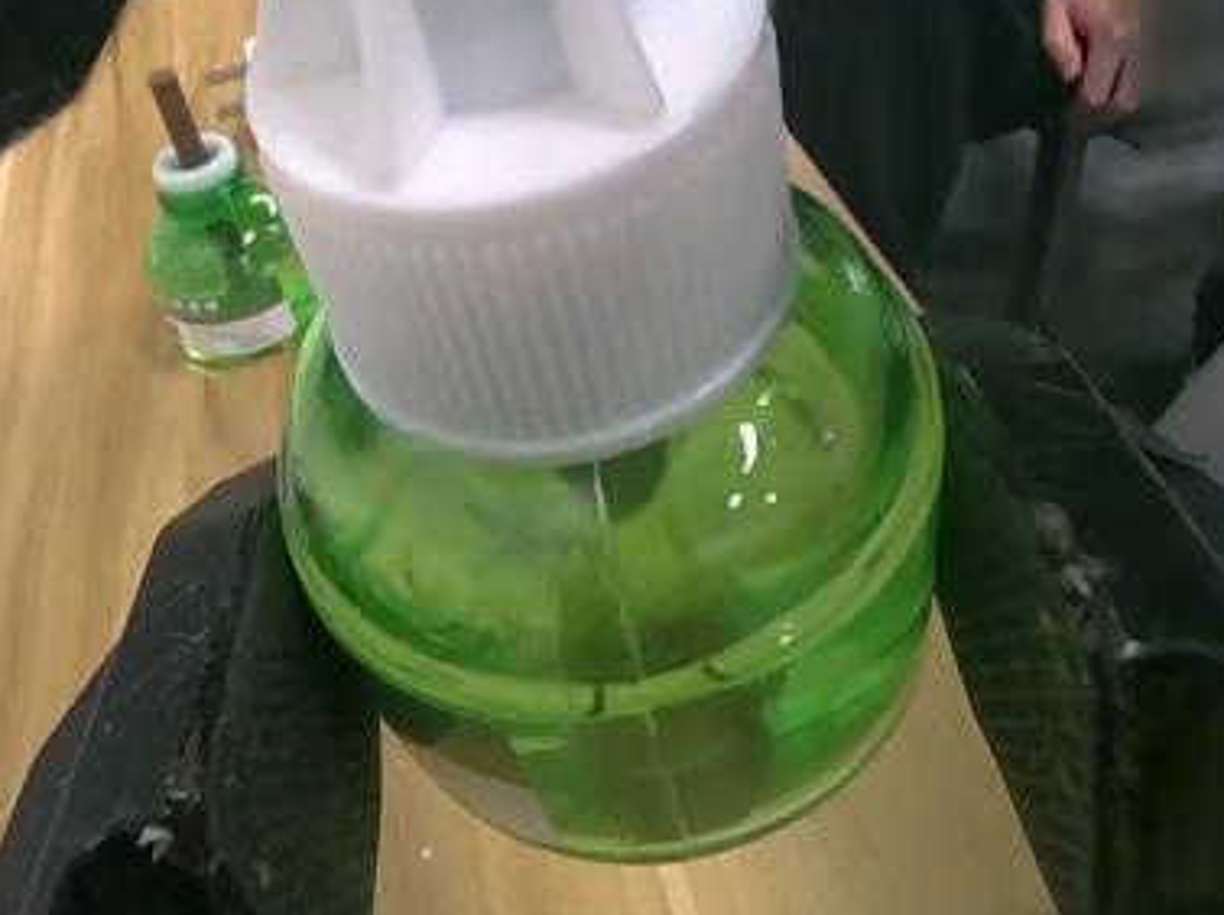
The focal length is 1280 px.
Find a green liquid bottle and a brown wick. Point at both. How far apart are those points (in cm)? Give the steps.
Green liquid bottle: pixel (225, 267), depth ≈ 31.9 cm
Brown wick: pixel (186, 144), depth ≈ 31.4 cm
Difference across the image ≈ 3.1 cm
Depth difference = 31.9 − 31.4 = 0.5 cm
Distance = √(difference across the image² + depth difference²) = √(3.1² + 0.5²) = 3.1 cm
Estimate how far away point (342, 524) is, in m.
0.075
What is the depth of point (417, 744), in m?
0.080
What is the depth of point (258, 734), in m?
0.069
